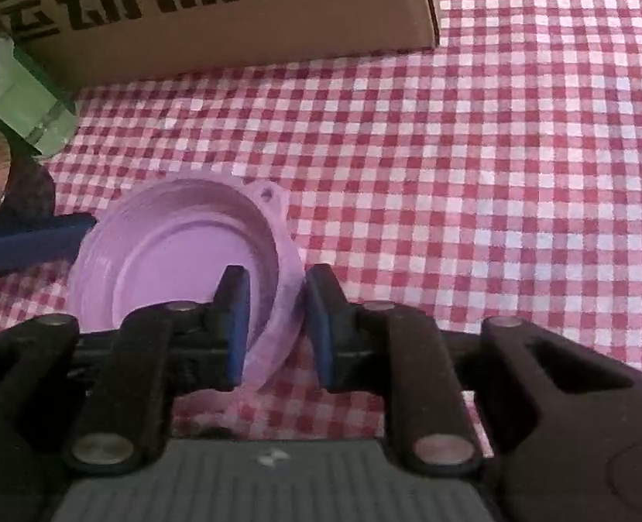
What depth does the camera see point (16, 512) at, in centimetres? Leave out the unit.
5
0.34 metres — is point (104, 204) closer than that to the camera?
Yes
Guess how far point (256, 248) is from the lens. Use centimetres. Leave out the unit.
16
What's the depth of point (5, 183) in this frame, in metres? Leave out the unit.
0.19
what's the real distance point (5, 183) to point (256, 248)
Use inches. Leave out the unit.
4
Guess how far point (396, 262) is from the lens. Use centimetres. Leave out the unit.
17
